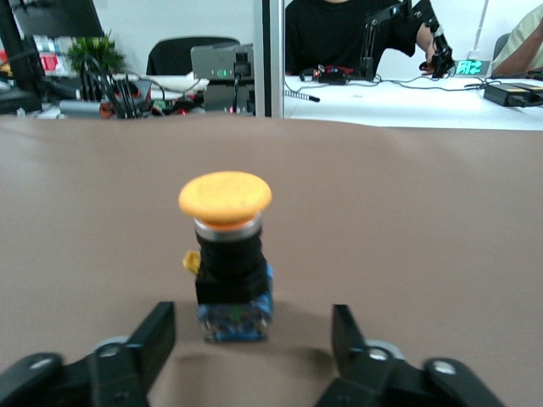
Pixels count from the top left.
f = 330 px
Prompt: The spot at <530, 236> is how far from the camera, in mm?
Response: Roughly 235 millimetres.

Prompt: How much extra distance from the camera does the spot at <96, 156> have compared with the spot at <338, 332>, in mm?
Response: 263 millimetres behind.

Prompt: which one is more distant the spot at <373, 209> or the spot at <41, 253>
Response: The spot at <373, 209>, it's more distant.

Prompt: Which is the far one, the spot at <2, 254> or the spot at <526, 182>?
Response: The spot at <526, 182> is the more distant one.

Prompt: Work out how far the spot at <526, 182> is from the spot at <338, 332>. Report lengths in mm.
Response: 290 millimetres

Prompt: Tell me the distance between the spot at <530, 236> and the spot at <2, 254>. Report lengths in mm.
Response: 374 millimetres

